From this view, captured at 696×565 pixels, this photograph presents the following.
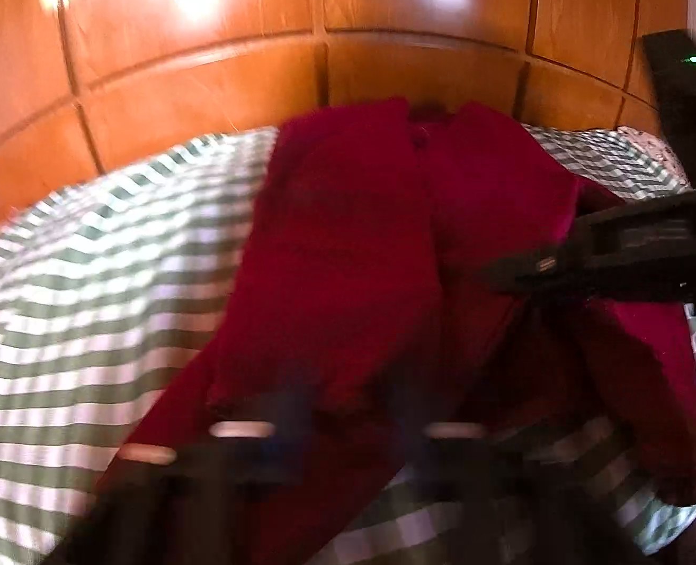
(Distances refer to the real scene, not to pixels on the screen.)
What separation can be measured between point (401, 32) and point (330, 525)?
0.549 m

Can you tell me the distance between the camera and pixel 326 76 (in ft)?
1.350

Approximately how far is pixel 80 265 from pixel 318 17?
0.425 metres

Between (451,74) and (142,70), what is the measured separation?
1.570ft

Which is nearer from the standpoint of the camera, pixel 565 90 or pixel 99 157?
pixel 99 157

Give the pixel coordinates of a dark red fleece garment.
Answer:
(345, 264)

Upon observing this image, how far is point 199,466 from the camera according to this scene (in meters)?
0.065

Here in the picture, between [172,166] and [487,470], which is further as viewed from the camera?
[172,166]

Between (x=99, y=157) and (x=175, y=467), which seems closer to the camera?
(x=175, y=467)

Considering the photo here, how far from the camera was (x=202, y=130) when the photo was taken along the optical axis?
425 mm

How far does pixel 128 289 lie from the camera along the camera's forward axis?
6.52 inches

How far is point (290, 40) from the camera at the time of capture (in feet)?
1.183

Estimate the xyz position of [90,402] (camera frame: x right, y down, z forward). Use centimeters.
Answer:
(-13.0, 6.0, 11.8)

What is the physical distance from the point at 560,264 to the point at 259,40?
46.0cm

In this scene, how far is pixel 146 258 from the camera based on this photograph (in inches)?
7.18

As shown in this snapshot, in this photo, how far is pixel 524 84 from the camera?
460mm

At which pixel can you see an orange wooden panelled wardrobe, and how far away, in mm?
(186, 67), 348 mm

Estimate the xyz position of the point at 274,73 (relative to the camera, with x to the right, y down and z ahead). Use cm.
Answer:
(-10.5, -30.3, 39.2)

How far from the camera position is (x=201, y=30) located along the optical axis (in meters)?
0.314
